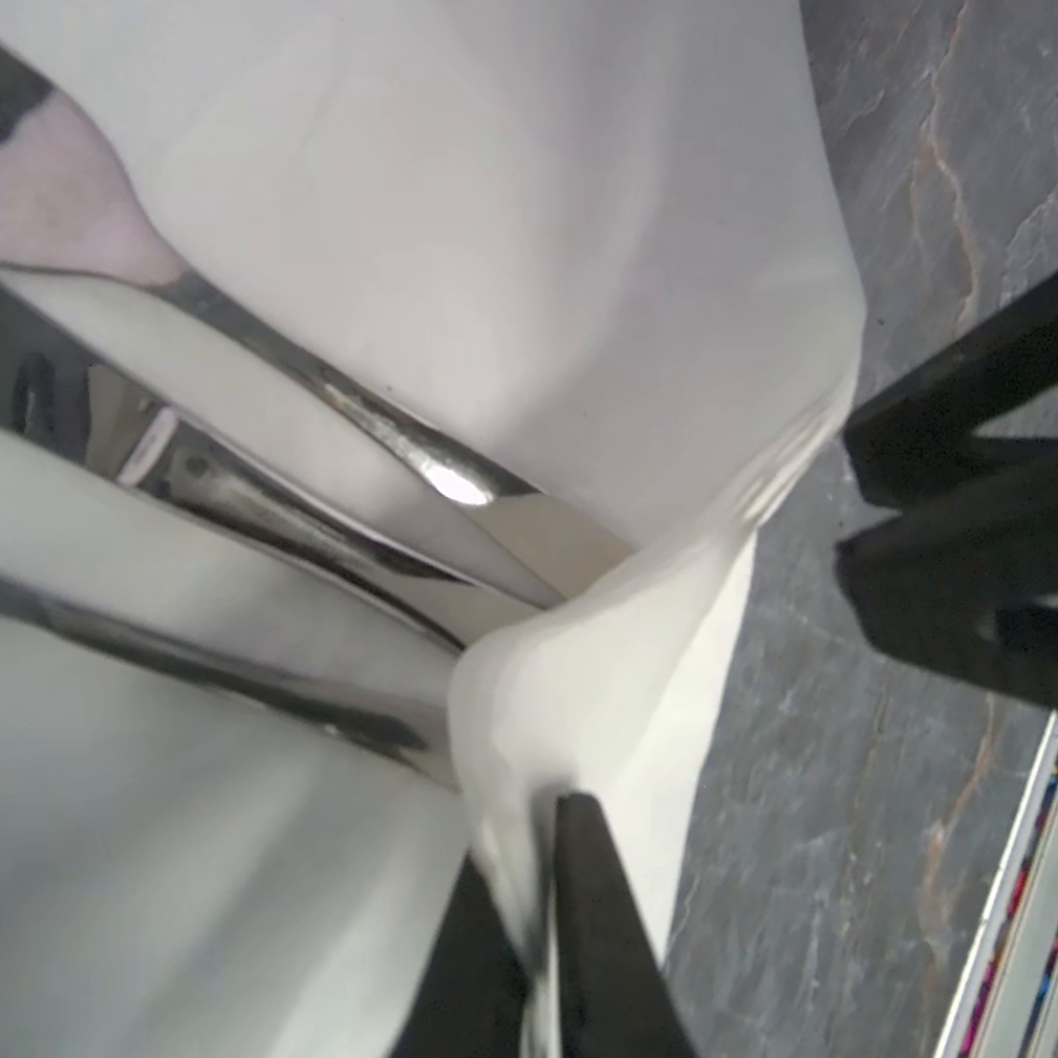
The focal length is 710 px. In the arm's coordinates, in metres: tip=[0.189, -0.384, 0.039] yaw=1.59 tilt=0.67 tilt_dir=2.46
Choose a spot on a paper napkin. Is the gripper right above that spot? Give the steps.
Paper napkin: pixel (435, 148)
Spot straight below the gripper: (456, 781)
Offset right in the picture ≈ -0.005 m
Offset up in the picture ≈ 0.094 m
Picture right, in the arm's axes = (cos(yaw), sin(yaw)) = (cos(1.59), sin(1.59)) = (-0.019, 1.000)
Picture up, in the arm's axes = (-sin(yaw), cos(yaw)) = (-1.000, -0.019)
Move = offset right * picture right + offset up * picture up = -0.005 * (-0.019, 1.000) + 0.094 * (-1.000, -0.019) = (-0.094, -0.007) m
New position = tip + move = (0.189, -0.384) + (-0.094, -0.007) = (0.095, -0.391) m
Distance to move = sqrt((-0.094)^2 + (-0.007)^2) = 0.094 m
Lined up (within 0.02 m)? 0.094 >= 0.02, so no
